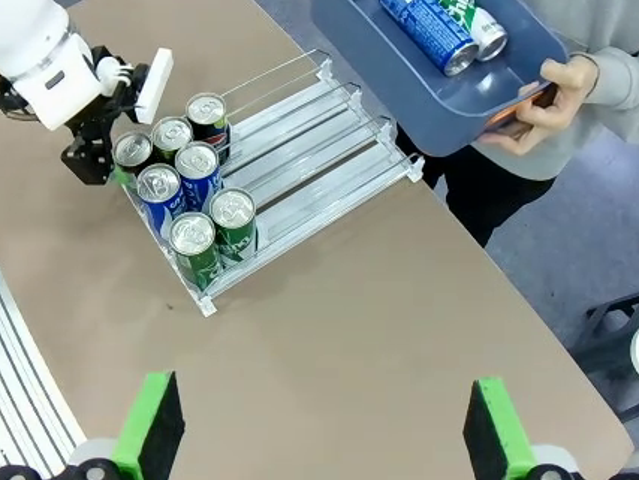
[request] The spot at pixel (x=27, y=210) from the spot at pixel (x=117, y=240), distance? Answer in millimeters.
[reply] approximately 159 millimeters
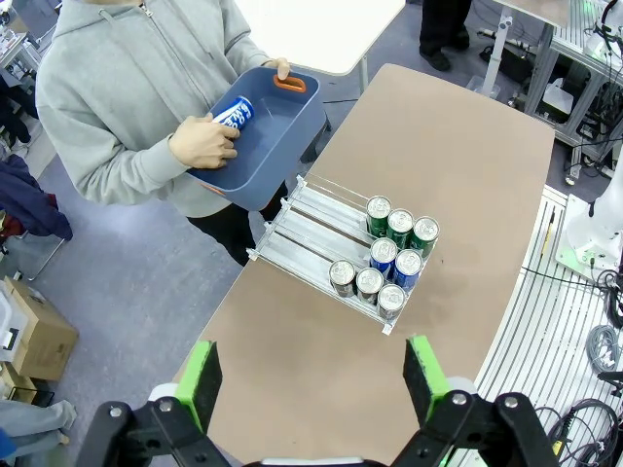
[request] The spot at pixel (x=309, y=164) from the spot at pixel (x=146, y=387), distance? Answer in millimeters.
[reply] approximately 1578 millimeters
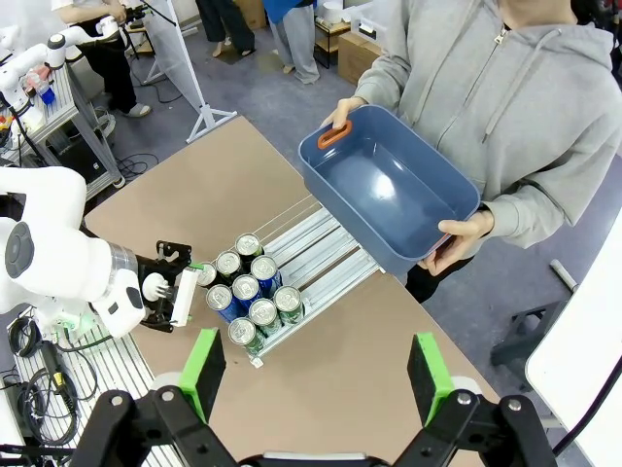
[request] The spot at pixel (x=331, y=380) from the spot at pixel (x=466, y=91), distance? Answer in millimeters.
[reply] approximately 622 millimeters
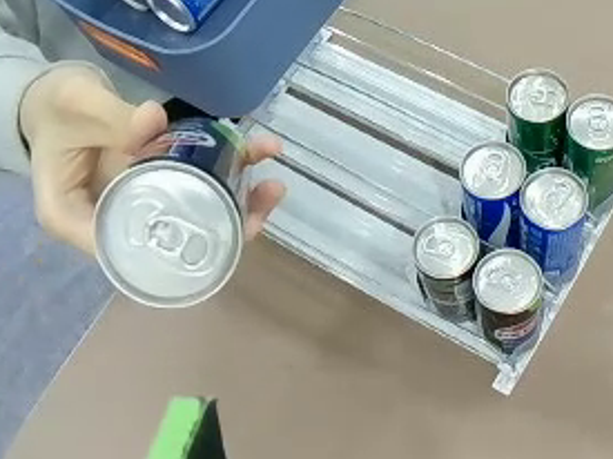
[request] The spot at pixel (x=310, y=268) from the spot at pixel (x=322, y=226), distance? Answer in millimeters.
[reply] approximately 42 millimeters
